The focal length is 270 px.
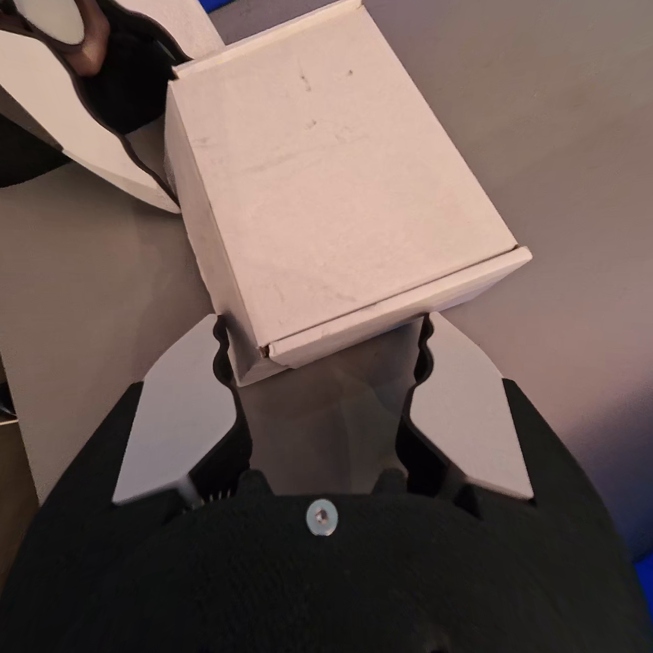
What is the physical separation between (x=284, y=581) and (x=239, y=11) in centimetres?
34.8

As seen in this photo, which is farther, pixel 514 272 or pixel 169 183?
pixel 169 183

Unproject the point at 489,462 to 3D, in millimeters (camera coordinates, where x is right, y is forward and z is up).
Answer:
(38, 63, -31)

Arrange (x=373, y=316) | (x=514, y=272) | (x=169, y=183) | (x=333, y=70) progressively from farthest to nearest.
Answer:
(x=169, y=183) → (x=514, y=272) → (x=333, y=70) → (x=373, y=316)

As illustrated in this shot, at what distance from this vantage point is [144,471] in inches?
2.42

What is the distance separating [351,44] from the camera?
13.1cm

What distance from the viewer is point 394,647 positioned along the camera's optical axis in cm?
3.7

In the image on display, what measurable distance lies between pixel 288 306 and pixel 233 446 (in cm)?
5.2

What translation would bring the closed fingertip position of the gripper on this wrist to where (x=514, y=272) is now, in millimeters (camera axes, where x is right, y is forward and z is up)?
(108, 9, 24)

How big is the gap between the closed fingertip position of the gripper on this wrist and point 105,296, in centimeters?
13.8

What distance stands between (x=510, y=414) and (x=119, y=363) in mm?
190

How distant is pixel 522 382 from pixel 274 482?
0.448 ft

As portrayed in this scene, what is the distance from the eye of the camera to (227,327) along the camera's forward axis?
133 mm

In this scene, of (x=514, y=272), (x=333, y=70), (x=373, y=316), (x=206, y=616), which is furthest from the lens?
(x=514, y=272)

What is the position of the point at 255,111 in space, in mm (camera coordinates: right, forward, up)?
(-33, 126, 99)

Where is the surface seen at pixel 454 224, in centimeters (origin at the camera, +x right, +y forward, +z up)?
(5.0, 10.7, 4.0)

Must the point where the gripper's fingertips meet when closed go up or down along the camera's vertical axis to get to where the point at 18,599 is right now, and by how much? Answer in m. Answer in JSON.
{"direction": "down", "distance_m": 0.050}

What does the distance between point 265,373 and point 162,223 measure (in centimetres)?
12.7

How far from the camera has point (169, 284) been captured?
0.553 feet

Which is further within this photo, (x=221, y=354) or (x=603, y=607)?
(x=221, y=354)

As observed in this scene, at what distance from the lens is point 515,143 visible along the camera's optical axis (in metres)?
0.174

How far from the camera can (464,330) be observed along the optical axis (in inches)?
5.87

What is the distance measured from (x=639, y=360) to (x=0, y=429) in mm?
370

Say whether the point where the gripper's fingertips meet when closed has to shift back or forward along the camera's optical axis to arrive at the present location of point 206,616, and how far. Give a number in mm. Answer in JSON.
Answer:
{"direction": "back", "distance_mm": 106}

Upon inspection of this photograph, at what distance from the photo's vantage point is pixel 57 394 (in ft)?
0.515

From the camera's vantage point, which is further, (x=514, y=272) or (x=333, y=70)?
(x=514, y=272)

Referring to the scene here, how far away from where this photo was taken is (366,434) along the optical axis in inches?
5.54
